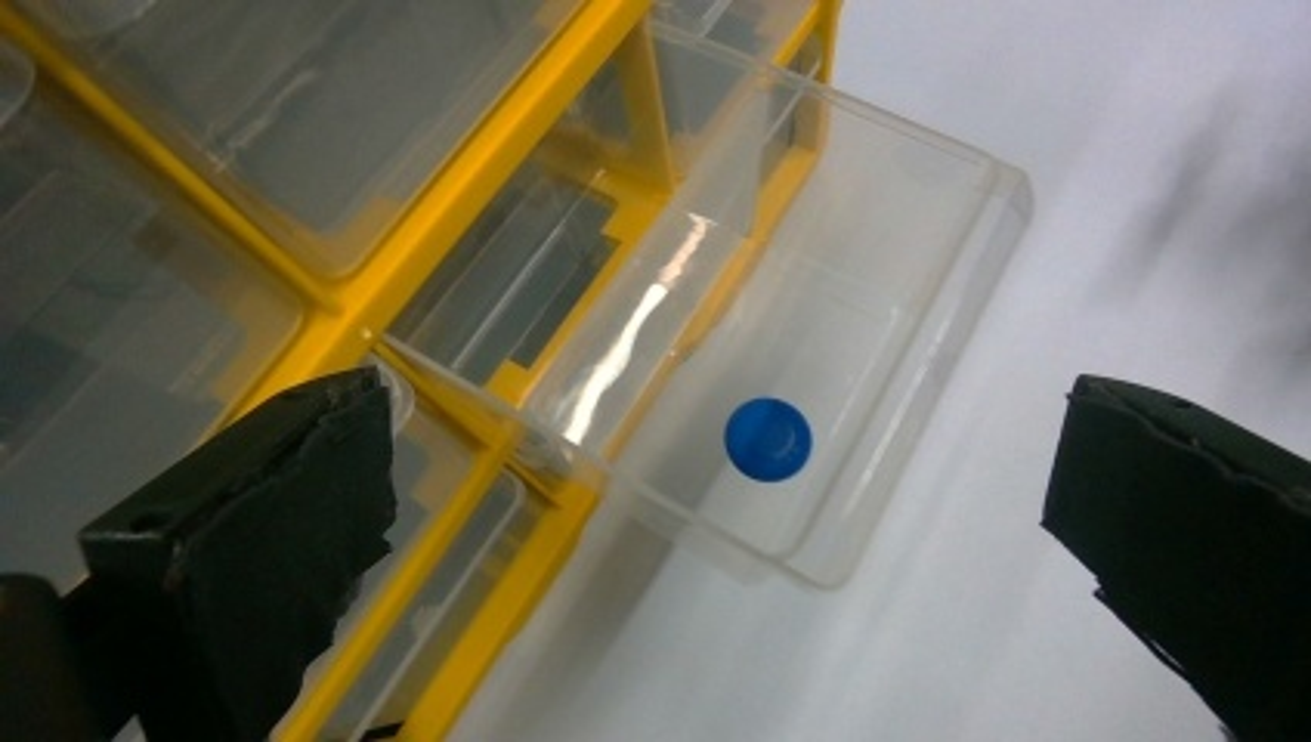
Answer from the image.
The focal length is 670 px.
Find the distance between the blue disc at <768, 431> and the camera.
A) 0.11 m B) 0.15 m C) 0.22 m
C
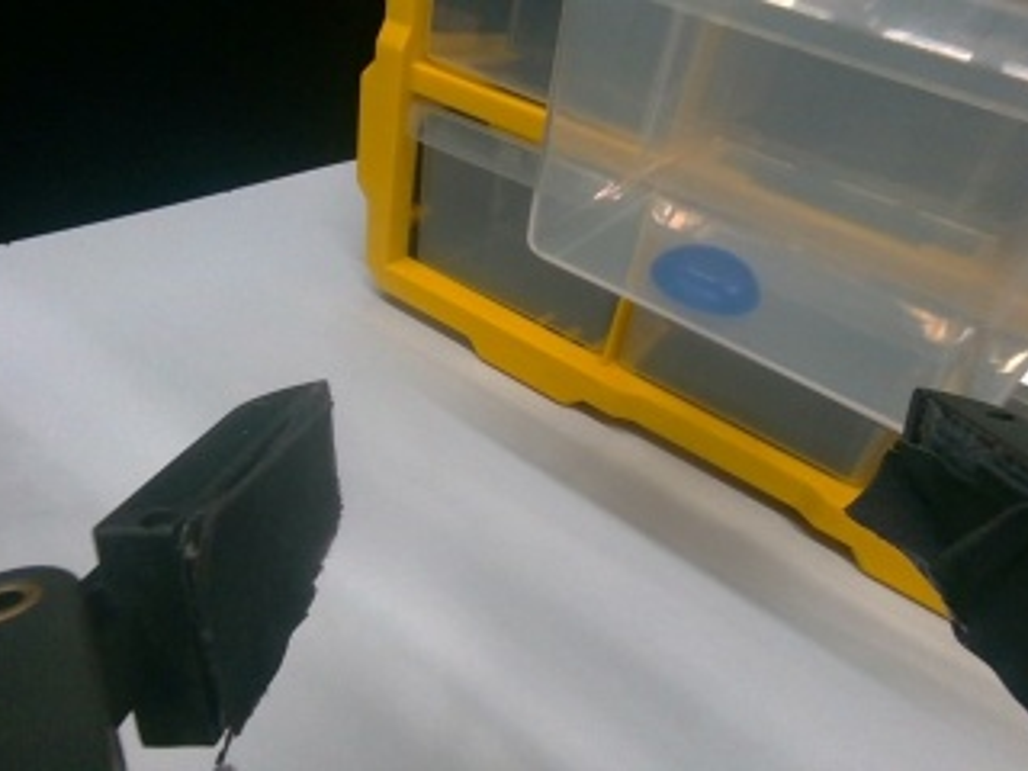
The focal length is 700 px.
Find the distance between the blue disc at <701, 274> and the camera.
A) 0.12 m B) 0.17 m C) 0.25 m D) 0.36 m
B
